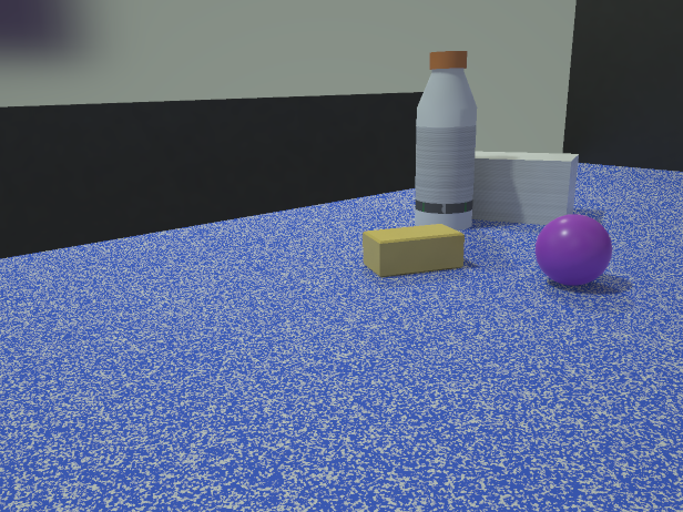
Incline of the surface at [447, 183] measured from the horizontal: 90°
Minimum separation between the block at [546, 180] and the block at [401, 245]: 13 cm
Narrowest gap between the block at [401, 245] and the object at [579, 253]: 5 cm
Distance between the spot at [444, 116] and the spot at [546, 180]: 11 cm
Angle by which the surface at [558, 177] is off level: 90°
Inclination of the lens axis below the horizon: 16°
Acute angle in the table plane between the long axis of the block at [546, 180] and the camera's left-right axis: 27°
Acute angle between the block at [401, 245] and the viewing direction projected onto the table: 72°
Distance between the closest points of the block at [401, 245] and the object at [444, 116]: 8 cm
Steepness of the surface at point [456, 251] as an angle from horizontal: 90°
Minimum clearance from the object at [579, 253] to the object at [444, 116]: 13 cm
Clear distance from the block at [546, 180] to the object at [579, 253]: 14 cm
